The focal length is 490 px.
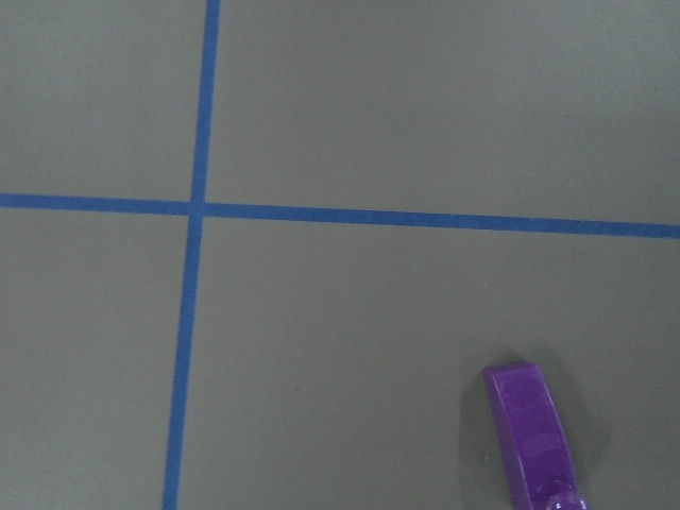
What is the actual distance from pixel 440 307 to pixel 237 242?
14.6cm

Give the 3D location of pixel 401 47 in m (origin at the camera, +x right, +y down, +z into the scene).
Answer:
(0.043, -0.151, 0.354)

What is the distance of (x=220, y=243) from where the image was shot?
339mm

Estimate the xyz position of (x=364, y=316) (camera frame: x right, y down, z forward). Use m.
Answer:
(0.017, 0.040, 0.337)

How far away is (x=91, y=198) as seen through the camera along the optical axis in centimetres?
34.0

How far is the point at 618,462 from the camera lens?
1.089ft

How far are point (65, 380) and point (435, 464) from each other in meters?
0.253

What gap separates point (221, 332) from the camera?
33.4 cm

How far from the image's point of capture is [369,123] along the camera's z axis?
13.71 inches

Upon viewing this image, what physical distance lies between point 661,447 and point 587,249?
143 mm

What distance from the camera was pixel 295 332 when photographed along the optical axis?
33.5 centimetres

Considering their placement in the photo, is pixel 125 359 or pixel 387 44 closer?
pixel 125 359

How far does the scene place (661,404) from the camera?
13.19 inches

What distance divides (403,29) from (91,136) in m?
0.232

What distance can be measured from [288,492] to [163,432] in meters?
0.092

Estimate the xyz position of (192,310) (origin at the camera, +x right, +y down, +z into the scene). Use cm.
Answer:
(-10.0, 3.6, 33.4)

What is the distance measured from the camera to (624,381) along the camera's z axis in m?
0.336

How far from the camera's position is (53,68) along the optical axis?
34.7cm

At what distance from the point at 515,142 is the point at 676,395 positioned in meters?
0.205
